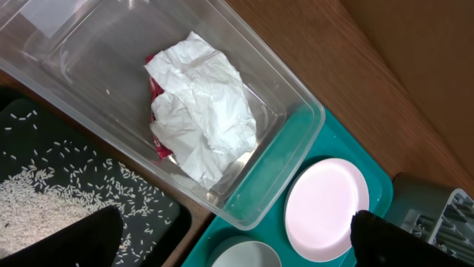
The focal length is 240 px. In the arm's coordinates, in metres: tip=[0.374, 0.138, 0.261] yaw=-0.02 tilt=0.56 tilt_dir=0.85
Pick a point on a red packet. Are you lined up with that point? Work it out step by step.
Red packet: at (164, 152)
Going straight down, the gripper lands at: (171, 154)
Error right in the picture ≈ -0.009 m
Error up in the picture ≈ 0.003 m
Picture right, in the arm's axes = (cos(yaw), sin(yaw)) = (cos(-0.02), sin(-0.02)) = (1.000, -0.020)
Picture up, in the arm's axes = (-sin(yaw), cos(yaw)) = (0.020, 1.000)
Move = error right × picture right + error up × picture up = -0.009 × (1.000, -0.020) + 0.003 × (0.020, 1.000) = (-0.009, 0.003) m
Goal = tip + move = (0.374, 0.138) + (-0.009, 0.003) = (0.365, 0.141) m
Distance to move = √((-0.009)² + 0.003²) = 0.009 m
Lined up (within 0.02 m)? 0.009 < 0.02, so yes
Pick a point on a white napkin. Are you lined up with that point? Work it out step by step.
White napkin: at (203, 126)
Going straight down, the gripper lands at: (171, 154)
Error right in the picture ≈ 0.038 m
Error up in the picture ≈ 0.035 m
Picture right, in the arm's axes = (cos(yaw), sin(yaw)) = (cos(-0.02), sin(-0.02)) = (1.000, -0.020)
Picture up, in the arm's axes = (-sin(yaw), cos(yaw)) = (0.020, 1.000)
Move = error right × picture right + error up × picture up = 0.038 × (1.000, -0.020) + 0.035 × (0.020, 1.000) = (0.039, 0.034) m
Goal = tip + move = (0.374, 0.138) + (0.039, 0.034) = (0.413, 0.172) m
Distance to move = √(0.039² + 0.034²) = 0.052 m
Lined up (within 0.02 m)? 0.052 ≥ 0.02, so no
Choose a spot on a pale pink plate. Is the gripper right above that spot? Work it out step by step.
Pale pink plate: at (328, 195)
Going straight down, the gripper lands at: (171, 154)
Error right in the picture ≈ 0.286 m
Error up in the picture ≈ -0.092 m
Picture right, in the arm's axes = (cos(yaw), sin(yaw)) = (cos(-0.02), sin(-0.02)) = (1.000, -0.020)
Picture up, in the arm's axes = (-sin(yaw), cos(yaw)) = (0.020, 1.000)
Move = error right × picture right + error up × picture up = 0.286 × (1.000, -0.020) + (-0.092) × (0.020, 1.000) = (0.284, -0.098) m
Goal = tip + move = (0.374, 0.138) + (0.284, -0.098) = (0.658, 0.040) m
Distance to move = √(0.284² + (-0.098)²) = 0.300 m
Lined up (within 0.02 m)? 0.300 ≥ 0.02, so no
